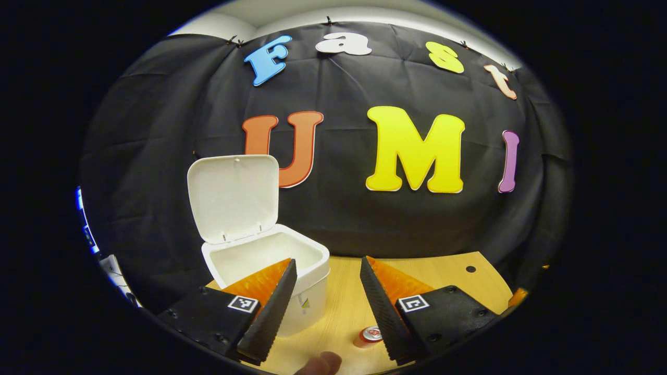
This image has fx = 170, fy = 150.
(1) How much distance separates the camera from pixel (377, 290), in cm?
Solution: The camera is 8.8 centimeters from pixel (377, 290).
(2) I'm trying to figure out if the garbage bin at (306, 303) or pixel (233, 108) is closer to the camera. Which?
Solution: The garbage bin at (306, 303) is nearer the lens.
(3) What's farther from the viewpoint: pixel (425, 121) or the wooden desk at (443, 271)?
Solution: I think the wooden desk at (443, 271).
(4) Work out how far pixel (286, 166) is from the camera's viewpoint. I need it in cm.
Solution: Roughly 51.5 centimeters.
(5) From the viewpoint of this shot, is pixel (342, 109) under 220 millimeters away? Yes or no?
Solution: no
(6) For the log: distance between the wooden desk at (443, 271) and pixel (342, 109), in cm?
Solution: Best guess: 77.5 centimeters.
